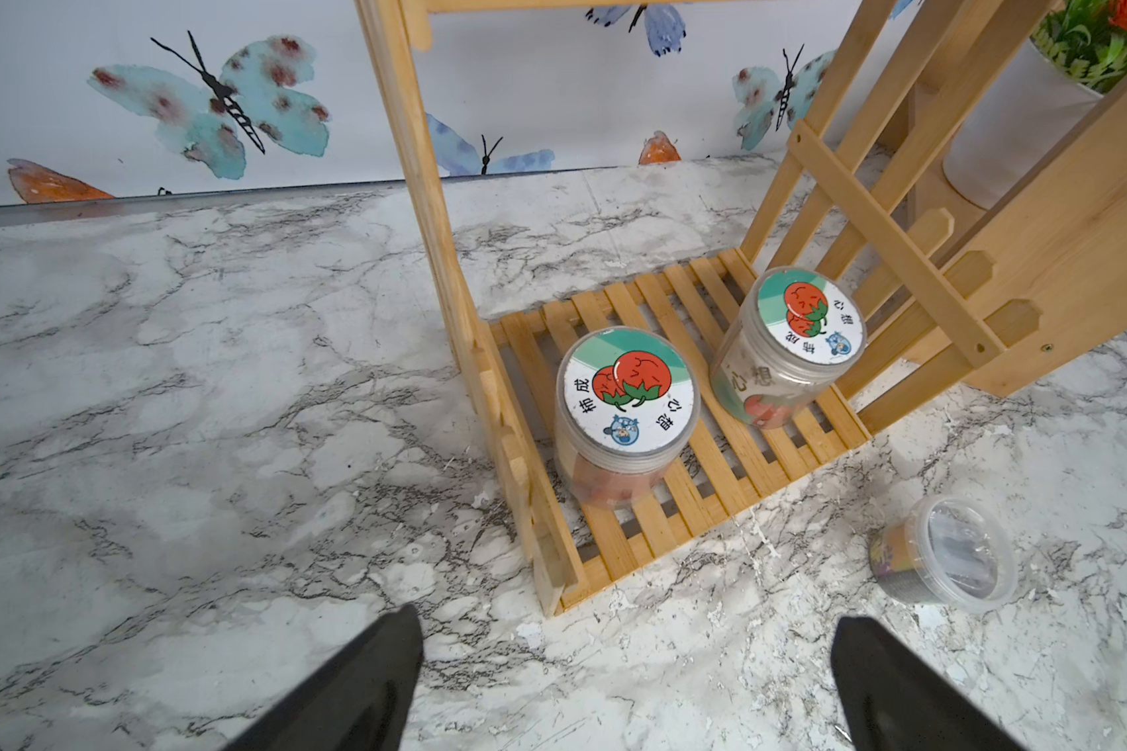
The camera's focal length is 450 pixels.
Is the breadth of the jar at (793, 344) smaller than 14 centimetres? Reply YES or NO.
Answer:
YES.
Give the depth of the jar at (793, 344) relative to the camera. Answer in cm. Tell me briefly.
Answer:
Around 28.6 centimetres.
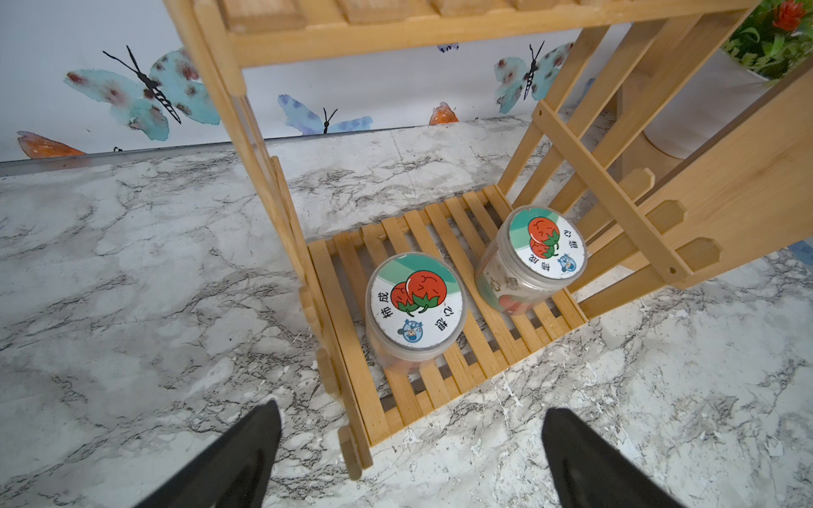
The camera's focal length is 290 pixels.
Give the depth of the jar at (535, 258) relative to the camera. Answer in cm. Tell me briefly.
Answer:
Around 26.1 centimetres.
